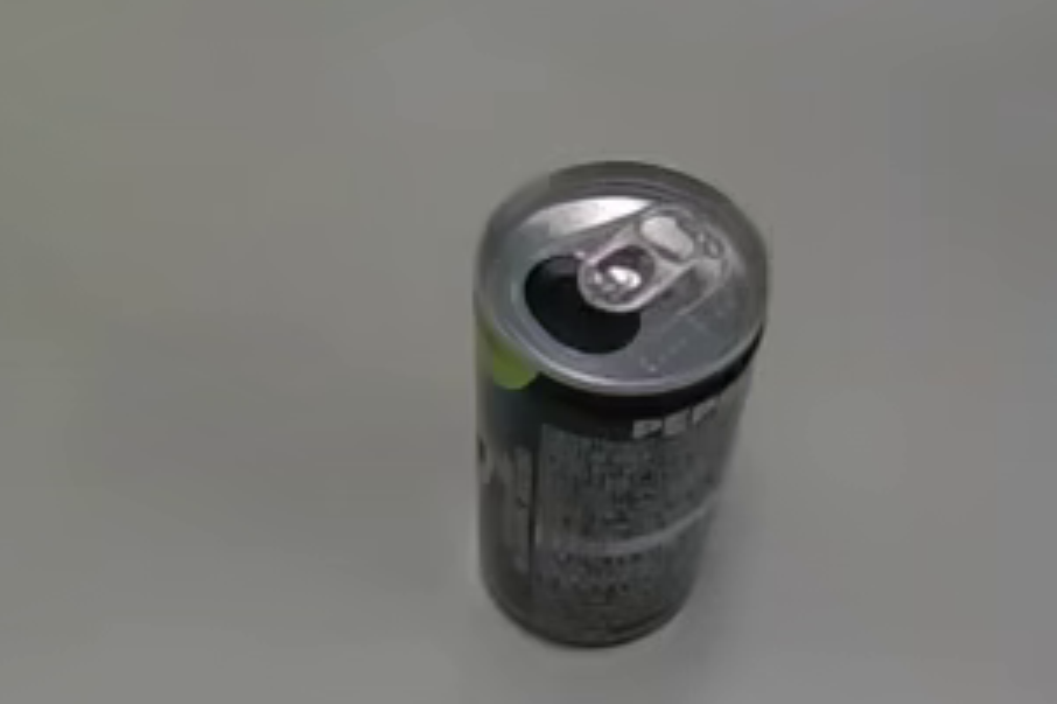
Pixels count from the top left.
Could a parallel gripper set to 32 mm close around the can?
no
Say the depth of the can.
234 mm
